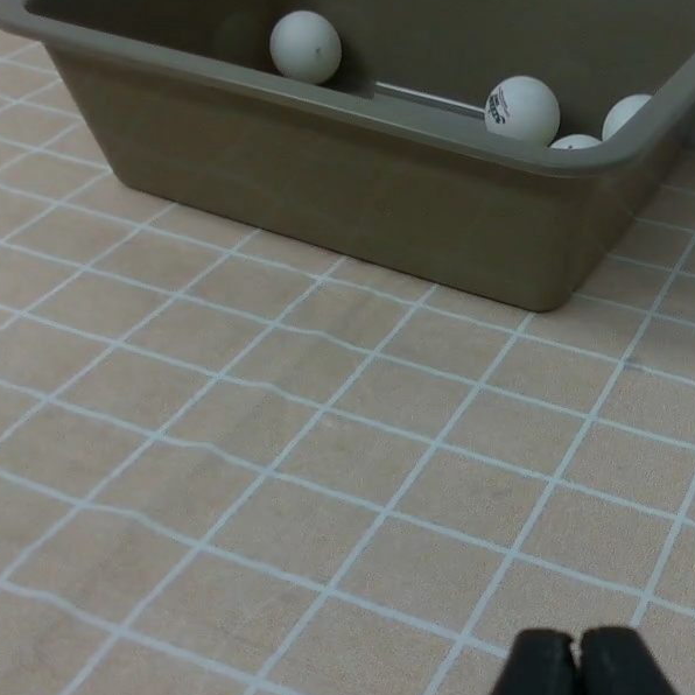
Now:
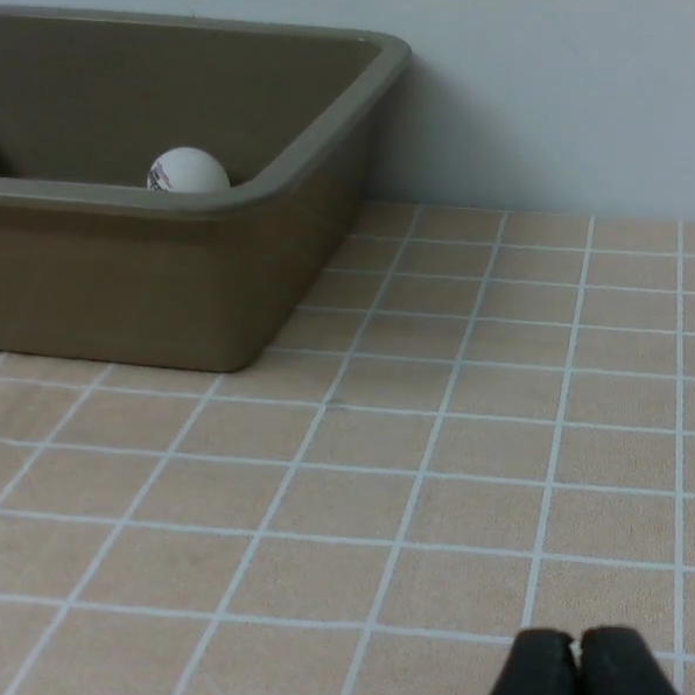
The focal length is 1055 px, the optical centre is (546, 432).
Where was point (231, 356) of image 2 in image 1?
[545, 299]
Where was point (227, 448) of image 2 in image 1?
[532, 388]
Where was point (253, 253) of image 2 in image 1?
[591, 209]
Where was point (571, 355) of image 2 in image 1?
out of view
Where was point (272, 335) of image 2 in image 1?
[583, 281]
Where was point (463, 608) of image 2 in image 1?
out of view
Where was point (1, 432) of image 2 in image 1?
[337, 333]
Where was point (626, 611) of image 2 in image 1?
out of view
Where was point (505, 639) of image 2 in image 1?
out of view
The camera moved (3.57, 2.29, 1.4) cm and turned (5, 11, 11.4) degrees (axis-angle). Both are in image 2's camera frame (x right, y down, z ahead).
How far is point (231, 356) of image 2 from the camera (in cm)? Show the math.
Match in image 1: (545, 299)
Lens distortion: small
With the camera's turn undone = (545, 299) rotated by (-5, -11, -11.4) degrees = (324, 413)
Shift in x = 324 - 231 = 93 px
Pixels from centre = 324 - 546 = -222 px
Depth = (focal length · move right - pixels from centre · move ahead) / shift = (1055 · 3.57 - (-222) · 1.4) / 93 = (3766.35 - (-310.8)) / 93 = 4077.15 / 93 = 43.8 cm
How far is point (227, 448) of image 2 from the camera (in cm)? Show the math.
Match in image 1: (532, 388)
Lens distortion: small
With the camera's turn undone = (532, 388) rotated by (-5, -11, -11.4) degrees = (328, 504)
Shift in x = 328 - 227 = 101 px
Pixels from centre = 328 - 546 = -218 px
Depth = (focal length · move right - pixels from centre · move ahead) / shift = (1055 · 3.57 - (-218) · 1.4) / 101 = (3766.35 - (-305.2)) / 101 = 4071.55 / 101 = 40.3 cm
